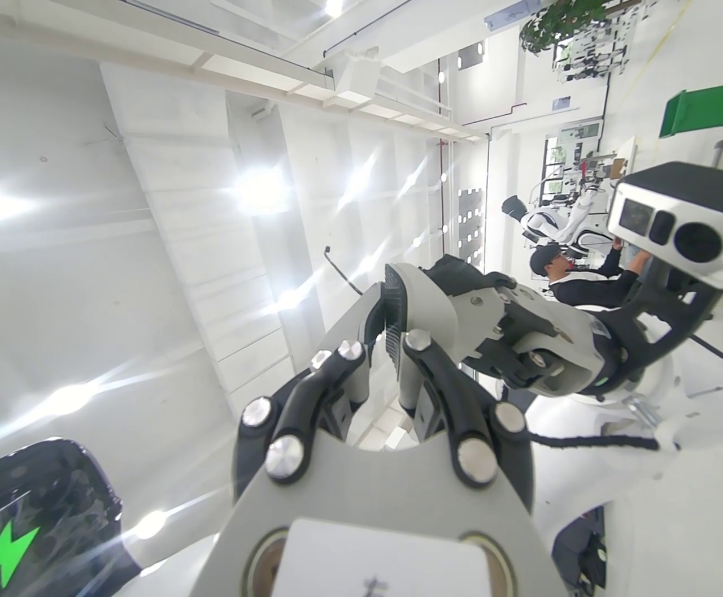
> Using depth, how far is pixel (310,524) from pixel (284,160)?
Approximately 4.03 meters.
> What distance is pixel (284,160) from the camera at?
3.46 meters or so.
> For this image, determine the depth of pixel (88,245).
2.31 meters.
